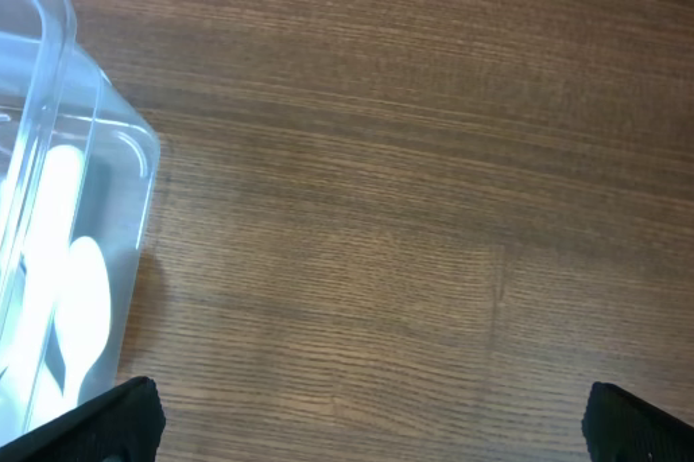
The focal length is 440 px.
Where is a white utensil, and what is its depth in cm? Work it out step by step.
Location: (84, 317)
Edges: (82, 237), (82, 381)
Size in the image = 381 - 237 = 144 px
Actual size ≈ 6.7 cm
Distance = focal length · actual size / size in the image = 440 · 6.7 / 144 = 20.5 cm
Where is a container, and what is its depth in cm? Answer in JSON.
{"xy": [33, 100], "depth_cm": 13.1}
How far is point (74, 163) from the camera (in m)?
0.216
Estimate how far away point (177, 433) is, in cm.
21.2
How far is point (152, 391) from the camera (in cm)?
9.3
